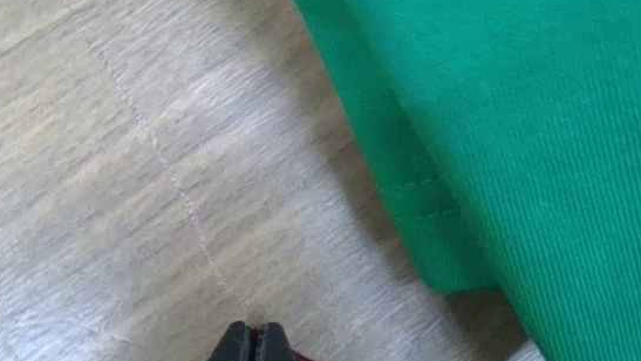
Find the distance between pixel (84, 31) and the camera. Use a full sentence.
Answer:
Looking through the camera, pixel (84, 31) is about 153 millimeters away.
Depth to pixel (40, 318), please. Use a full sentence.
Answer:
The camera sees pixel (40, 318) at a depth of 148 millimeters.
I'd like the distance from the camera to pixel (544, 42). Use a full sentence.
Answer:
Looking through the camera, pixel (544, 42) is about 101 millimeters away.
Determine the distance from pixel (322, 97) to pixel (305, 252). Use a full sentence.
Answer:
A string stretched from pixel (322, 97) to pixel (305, 252) would measure 31 millimeters.
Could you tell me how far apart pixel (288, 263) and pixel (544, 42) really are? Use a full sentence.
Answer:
The distance separating pixel (288, 263) and pixel (544, 42) is roughly 72 millimeters.
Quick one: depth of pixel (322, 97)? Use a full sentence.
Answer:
Judging by eye, pixel (322, 97) is 156 millimeters from the camera.
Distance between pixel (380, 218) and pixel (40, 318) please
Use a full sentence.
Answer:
The 3D distance between pixel (380, 218) and pixel (40, 318) comes to 71 millimeters.
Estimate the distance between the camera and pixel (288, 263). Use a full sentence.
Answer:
Pixel (288, 263) has a depth from the camera of 154 millimeters.
